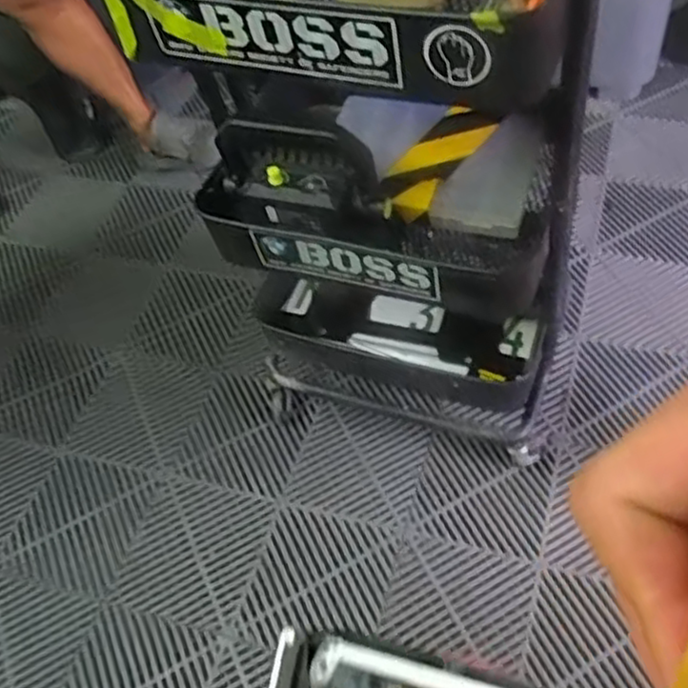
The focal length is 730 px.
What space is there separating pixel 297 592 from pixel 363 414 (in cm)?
28.6

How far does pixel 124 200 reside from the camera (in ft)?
5.236

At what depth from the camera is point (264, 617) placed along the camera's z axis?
41.90 inches

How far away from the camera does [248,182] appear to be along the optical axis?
0.841 m

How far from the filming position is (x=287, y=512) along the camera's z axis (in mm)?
1140

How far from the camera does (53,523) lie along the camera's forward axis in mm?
1191

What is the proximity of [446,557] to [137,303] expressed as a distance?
780 mm

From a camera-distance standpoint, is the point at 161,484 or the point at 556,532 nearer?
the point at 556,532

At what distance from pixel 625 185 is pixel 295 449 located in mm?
824

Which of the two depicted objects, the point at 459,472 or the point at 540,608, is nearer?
the point at 540,608

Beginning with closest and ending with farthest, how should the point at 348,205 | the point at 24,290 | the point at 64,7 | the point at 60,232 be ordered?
1. the point at 348,205
2. the point at 64,7
3. the point at 24,290
4. the point at 60,232

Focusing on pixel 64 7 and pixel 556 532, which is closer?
pixel 556 532

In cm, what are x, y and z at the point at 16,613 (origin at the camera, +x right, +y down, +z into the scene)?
(-46.0, 38.0, 112.6)

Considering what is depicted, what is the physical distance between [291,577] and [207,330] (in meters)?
0.478

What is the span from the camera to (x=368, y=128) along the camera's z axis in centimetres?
96.3

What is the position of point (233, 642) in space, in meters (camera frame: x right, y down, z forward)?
(-0.146, 0.406, 1.052)

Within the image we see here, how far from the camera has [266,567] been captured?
3.615 feet

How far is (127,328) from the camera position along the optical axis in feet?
4.610

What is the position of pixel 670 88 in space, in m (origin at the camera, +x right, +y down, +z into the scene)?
(0.719, -0.563, 1.521)

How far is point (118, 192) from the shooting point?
1602 millimetres

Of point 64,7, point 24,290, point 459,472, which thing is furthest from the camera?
point 24,290

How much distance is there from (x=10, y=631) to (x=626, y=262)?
1.133 metres

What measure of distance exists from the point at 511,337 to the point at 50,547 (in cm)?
75.5
